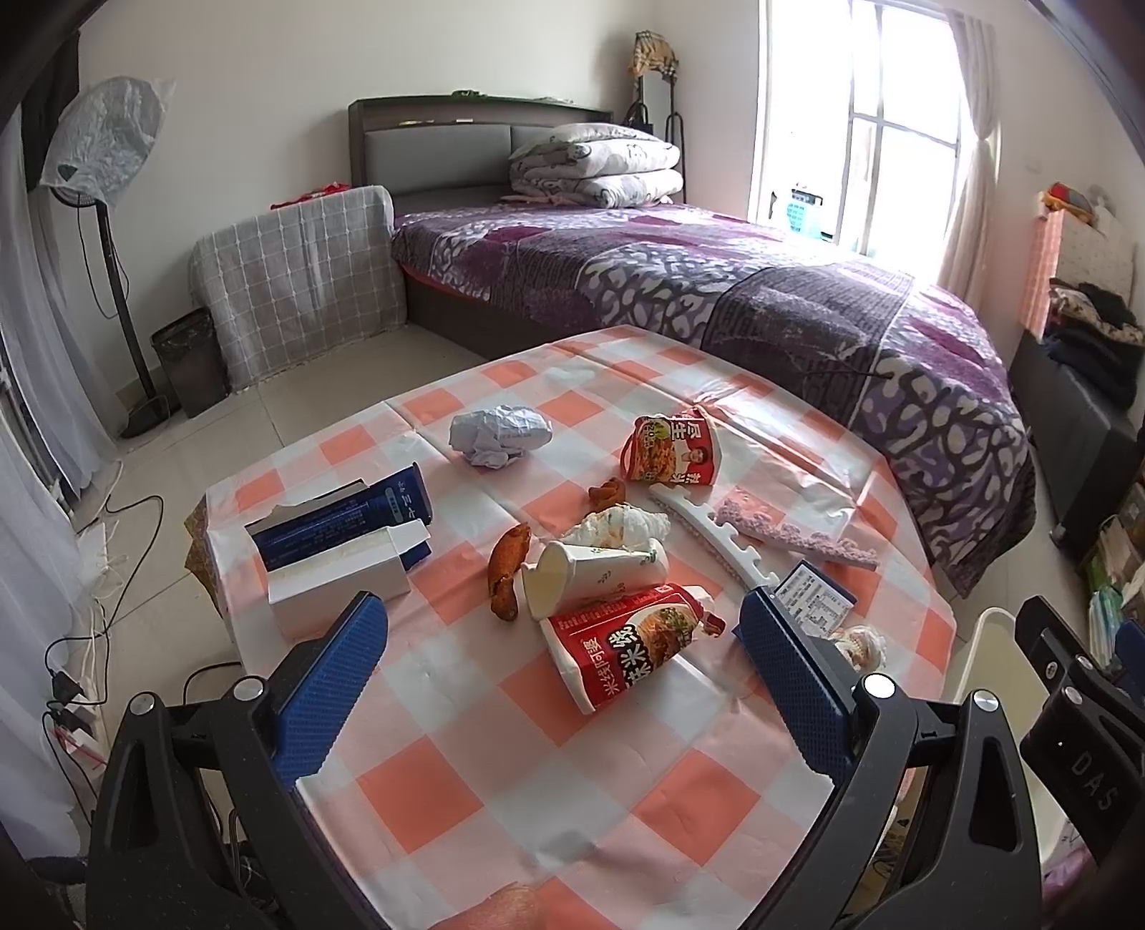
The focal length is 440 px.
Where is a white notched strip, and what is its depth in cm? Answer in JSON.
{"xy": [709, 534], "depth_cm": 33.1}
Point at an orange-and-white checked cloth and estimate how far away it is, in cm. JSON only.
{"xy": [459, 787], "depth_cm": 19.6}
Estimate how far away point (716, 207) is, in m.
2.291
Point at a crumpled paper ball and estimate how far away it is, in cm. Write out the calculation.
Position in the image: (499, 435)
Opposite edges: (452, 447), (551, 427)
Size in the image = √((551 - 452)² + (447 - 427)²) = 101 px
Physical size ≈ 9.2 cm
Depth = focal length · physical size / size in the image = 440 · 9.2 / 101 = 40.1 cm
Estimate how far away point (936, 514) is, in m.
0.437
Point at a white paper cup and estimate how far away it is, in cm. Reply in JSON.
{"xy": [595, 576], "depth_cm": 23.9}
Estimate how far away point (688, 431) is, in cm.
38.1
